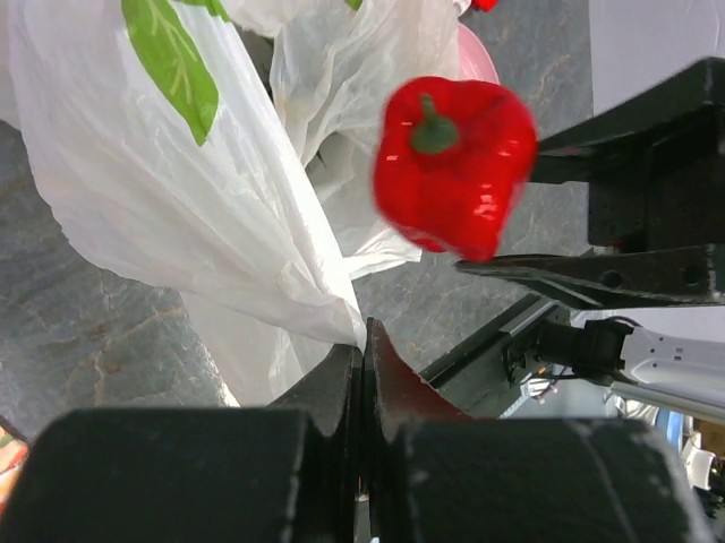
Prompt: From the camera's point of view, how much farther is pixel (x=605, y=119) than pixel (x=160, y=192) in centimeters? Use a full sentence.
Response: The range offset of pixel (x=605, y=119) beyond pixel (x=160, y=192) is 10 cm.

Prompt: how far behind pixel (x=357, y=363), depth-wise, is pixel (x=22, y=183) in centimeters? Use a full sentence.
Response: From the viewpoint, pixel (x=22, y=183) is farther than pixel (x=357, y=363) by approximately 16 cm.

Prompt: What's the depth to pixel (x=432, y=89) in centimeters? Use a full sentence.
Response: From the lens, pixel (x=432, y=89) is about 20 cm away.

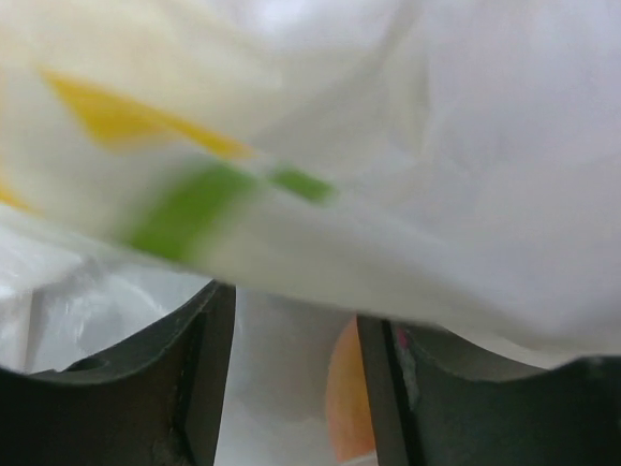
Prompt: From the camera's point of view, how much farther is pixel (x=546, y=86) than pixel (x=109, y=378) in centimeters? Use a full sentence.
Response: The range offset of pixel (x=546, y=86) beyond pixel (x=109, y=378) is 11 cm.

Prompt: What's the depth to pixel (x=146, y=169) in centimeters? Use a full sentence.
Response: From the lens, pixel (x=146, y=169) is about 17 cm away.

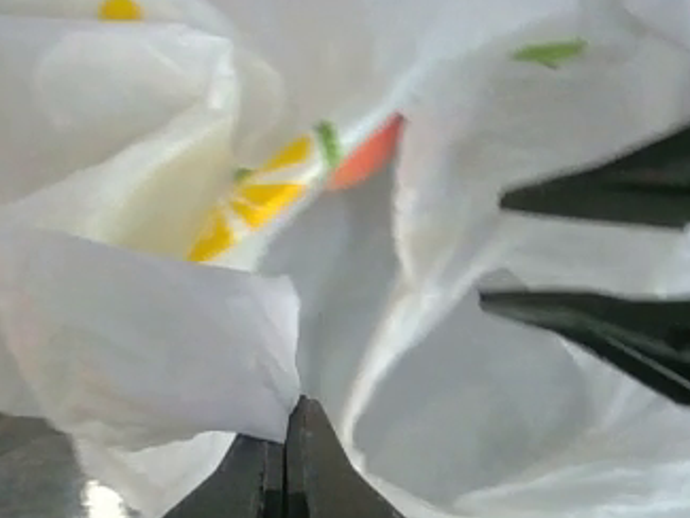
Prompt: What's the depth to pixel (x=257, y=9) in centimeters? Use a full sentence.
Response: From the lens, pixel (x=257, y=9) is about 25 cm away.

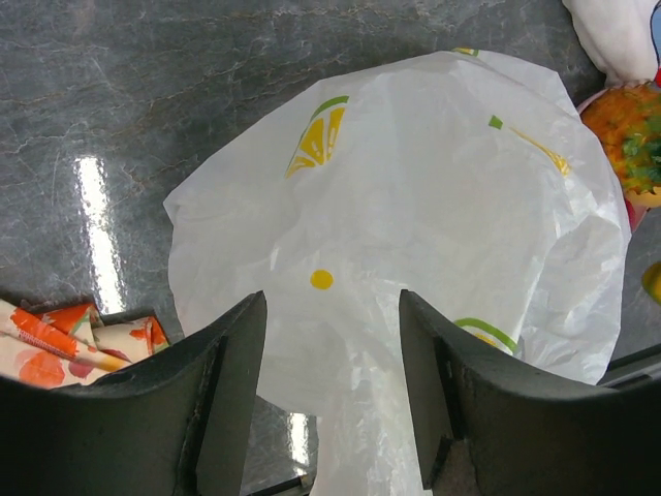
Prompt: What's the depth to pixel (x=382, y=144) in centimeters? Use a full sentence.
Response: From the lens, pixel (x=382, y=144) is about 22 cm away.

